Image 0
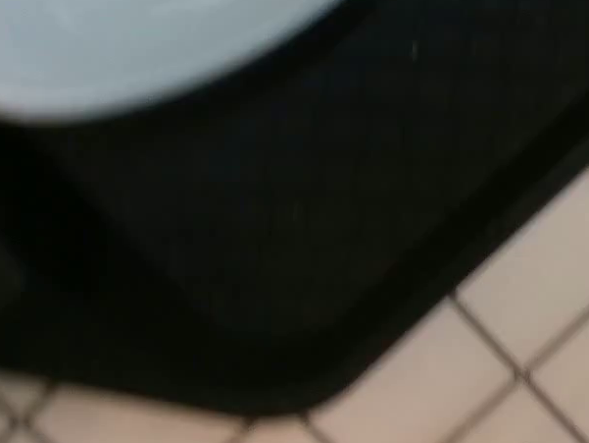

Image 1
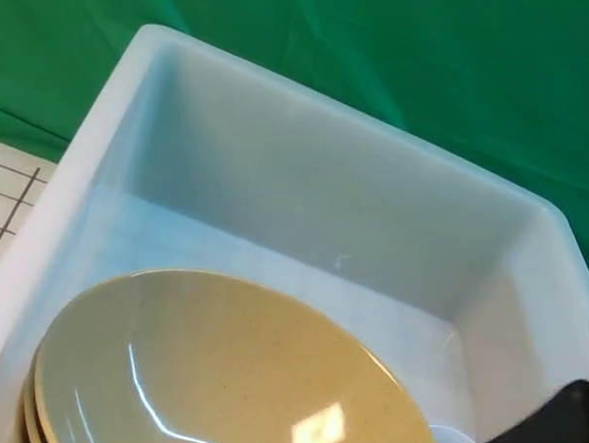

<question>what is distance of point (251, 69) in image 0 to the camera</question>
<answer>19.4 cm</answer>
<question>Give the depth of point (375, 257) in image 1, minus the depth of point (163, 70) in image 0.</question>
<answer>60.9 cm</answer>
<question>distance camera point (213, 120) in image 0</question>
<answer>19.6 cm</answer>
